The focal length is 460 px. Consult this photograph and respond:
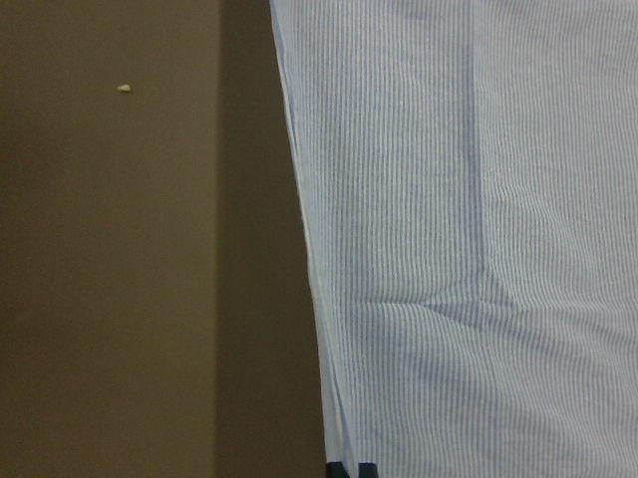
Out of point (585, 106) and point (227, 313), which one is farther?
point (585, 106)

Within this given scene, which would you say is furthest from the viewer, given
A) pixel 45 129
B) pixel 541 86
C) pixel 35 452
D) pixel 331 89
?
pixel 541 86

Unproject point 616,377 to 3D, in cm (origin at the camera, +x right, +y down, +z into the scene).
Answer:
(15.2, 7.0, 23.5)

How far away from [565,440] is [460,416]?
5.5cm

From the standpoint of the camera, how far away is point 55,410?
18.4 cm

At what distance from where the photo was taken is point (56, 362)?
187 millimetres

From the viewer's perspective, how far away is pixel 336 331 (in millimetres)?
211

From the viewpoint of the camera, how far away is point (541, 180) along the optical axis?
0.822 feet

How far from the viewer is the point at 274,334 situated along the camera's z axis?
207mm

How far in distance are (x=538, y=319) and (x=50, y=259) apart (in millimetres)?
228

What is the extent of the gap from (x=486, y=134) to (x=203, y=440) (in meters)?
0.204

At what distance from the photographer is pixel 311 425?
0.666 ft

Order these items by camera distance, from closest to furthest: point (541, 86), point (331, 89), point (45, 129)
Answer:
point (45, 129) < point (331, 89) < point (541, 86)

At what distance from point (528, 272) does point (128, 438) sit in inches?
7.96

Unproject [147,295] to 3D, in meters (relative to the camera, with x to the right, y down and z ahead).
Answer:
(-0.074, 0.023, 0.199)

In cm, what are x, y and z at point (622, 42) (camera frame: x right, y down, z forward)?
(18.3, -12.0, 27.8)

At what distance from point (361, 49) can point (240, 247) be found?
12.2cm

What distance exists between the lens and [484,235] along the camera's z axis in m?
0.236

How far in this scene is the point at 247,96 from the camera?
226 millimetres

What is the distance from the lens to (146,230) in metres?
0.204

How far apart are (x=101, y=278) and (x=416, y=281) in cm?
14.2

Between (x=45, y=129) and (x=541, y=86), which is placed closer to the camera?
(x=45, y=129)

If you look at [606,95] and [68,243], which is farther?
[606,95]
